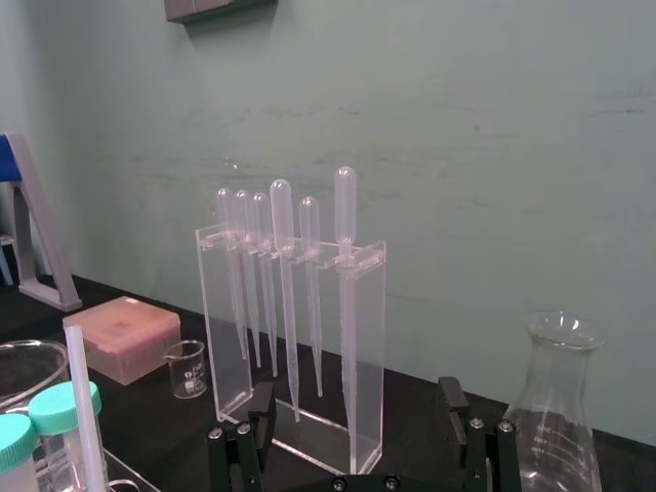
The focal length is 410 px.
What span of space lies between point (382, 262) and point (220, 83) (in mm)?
689

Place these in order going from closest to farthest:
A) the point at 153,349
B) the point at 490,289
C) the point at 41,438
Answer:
the point at 41,438 < the point at 153,349 < the point at 490,289

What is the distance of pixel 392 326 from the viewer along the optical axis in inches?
29.64

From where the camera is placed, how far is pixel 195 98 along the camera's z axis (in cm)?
87.0

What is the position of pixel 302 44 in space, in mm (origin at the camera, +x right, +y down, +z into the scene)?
(-51, -362, 699)

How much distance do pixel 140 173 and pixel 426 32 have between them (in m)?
0.79

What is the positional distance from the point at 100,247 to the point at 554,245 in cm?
124.1

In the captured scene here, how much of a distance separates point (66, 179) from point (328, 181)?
0.98 metres

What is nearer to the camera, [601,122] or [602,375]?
[601,122]

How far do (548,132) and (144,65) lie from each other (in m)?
0.87

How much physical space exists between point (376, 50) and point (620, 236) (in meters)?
0.44

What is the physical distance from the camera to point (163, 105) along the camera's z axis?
0.93m

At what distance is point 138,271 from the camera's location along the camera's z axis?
1.17 meters

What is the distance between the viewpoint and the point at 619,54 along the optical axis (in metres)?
0.48

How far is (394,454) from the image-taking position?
1.104ft

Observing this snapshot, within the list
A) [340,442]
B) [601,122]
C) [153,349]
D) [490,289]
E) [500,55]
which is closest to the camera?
[340,442]

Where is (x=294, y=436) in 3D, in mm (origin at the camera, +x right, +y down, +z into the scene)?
(-33, 163, 357)

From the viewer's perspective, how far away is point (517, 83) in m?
0.54

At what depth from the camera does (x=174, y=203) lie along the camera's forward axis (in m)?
1.00

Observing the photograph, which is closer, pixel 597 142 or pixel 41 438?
pixel 41 438

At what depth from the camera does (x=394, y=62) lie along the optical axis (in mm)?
624

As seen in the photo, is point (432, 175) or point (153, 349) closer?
point (153, 349)

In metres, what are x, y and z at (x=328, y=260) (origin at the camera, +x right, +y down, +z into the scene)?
(-0.002, 0.006, 0.275)
